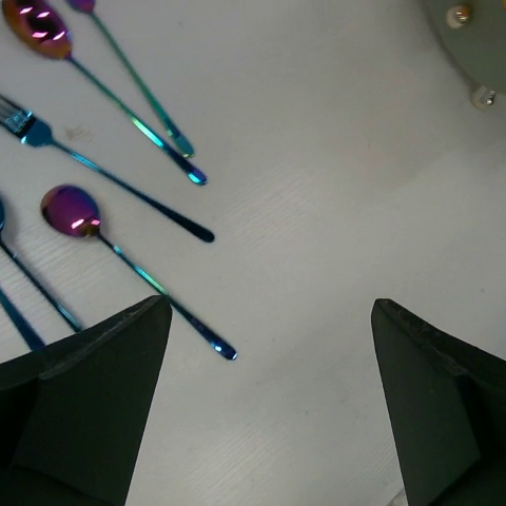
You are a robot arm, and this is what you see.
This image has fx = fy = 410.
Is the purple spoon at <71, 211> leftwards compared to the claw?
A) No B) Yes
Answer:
B
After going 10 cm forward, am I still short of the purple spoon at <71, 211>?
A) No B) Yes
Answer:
B
